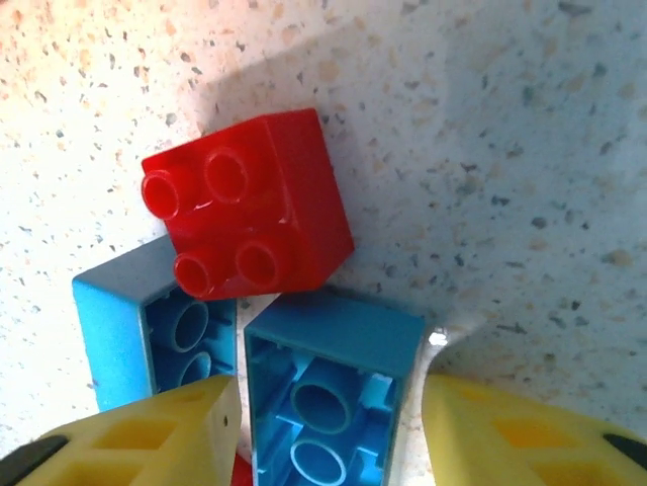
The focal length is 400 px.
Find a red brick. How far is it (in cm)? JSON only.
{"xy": [253, 213], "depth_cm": 7.0}
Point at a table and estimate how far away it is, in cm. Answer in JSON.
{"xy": [506, 152], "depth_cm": 6.9}
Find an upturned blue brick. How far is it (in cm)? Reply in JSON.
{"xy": [324, 345], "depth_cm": 6.8}
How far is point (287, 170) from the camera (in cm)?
6.8
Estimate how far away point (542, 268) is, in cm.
7.3
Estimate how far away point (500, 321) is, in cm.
8.0
